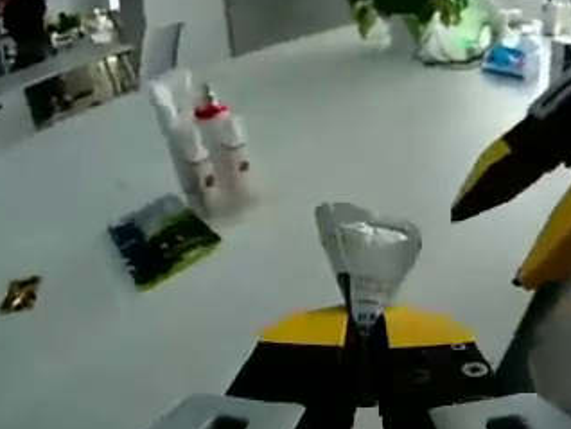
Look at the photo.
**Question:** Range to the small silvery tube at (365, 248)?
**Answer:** ~0.114 m.

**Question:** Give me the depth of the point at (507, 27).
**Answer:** ~0.990 m.

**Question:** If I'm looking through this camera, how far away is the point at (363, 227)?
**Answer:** ~0.119 m.

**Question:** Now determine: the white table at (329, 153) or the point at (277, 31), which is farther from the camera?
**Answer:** The point at (277, 31).

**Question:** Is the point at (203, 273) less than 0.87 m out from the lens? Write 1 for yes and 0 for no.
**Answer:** 1

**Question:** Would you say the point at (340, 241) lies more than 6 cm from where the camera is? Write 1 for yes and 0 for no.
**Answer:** 1

